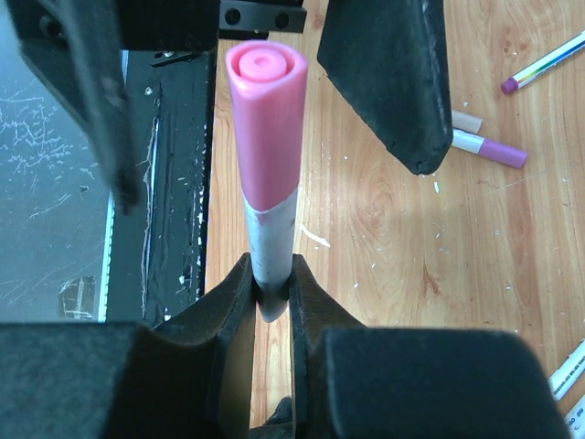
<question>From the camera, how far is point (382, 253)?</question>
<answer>285 millimeters</answer>
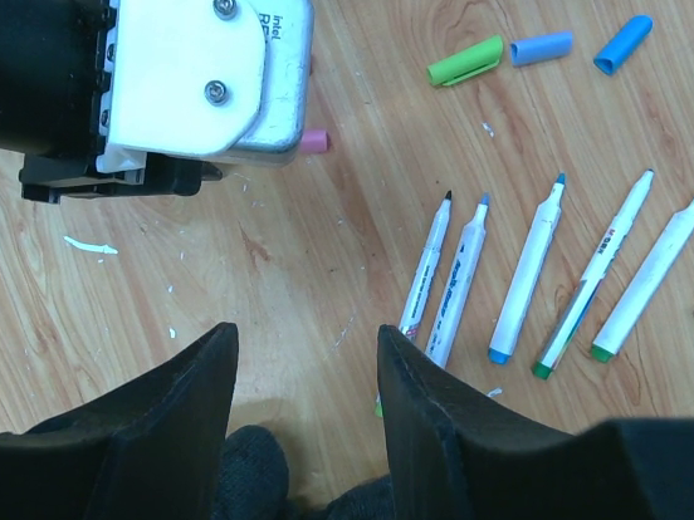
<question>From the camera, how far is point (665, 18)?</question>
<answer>278 millimeters</answer>
